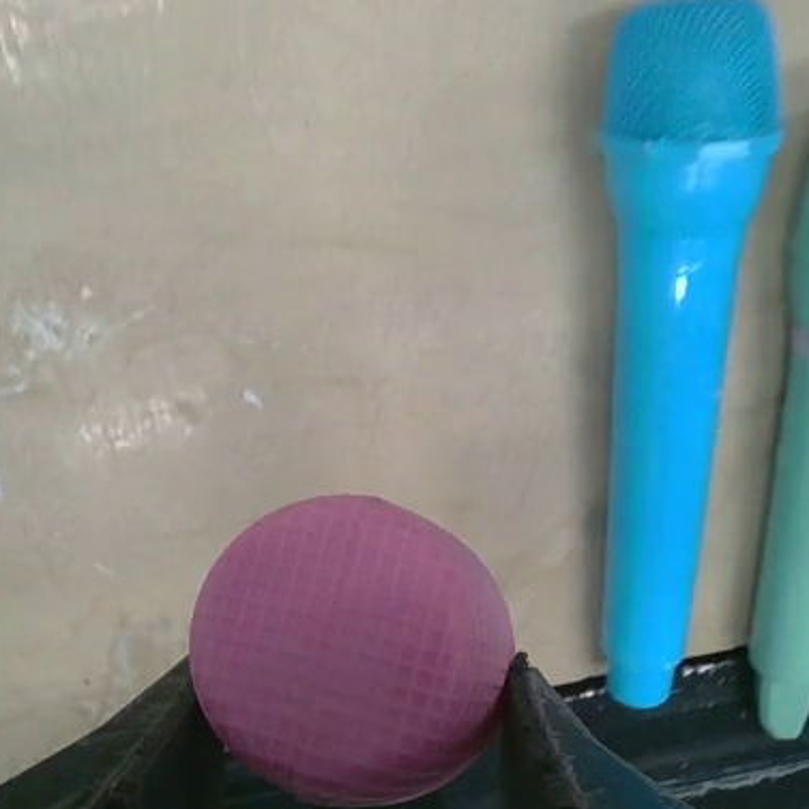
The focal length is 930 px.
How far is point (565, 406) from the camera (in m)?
0.314
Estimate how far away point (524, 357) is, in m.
0.303
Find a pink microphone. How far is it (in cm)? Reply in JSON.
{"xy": [352, 634], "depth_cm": 12.3}
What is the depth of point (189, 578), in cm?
32.6
